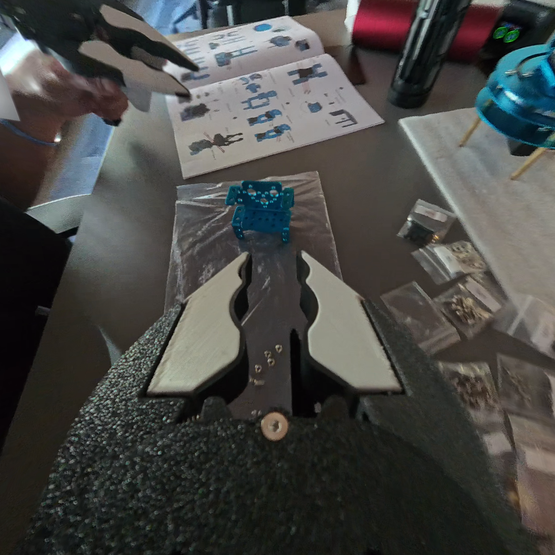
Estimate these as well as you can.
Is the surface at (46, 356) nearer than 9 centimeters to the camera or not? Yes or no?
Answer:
no
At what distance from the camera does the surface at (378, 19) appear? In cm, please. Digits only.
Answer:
37.1
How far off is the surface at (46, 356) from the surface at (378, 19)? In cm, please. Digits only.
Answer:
63.0
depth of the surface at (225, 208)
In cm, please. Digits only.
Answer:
27.6
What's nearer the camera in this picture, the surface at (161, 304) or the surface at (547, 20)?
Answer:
surface at (161, 304)
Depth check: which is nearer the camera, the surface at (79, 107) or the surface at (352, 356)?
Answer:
surface at (352, 356)
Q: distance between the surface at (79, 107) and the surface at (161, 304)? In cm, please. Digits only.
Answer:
30.7
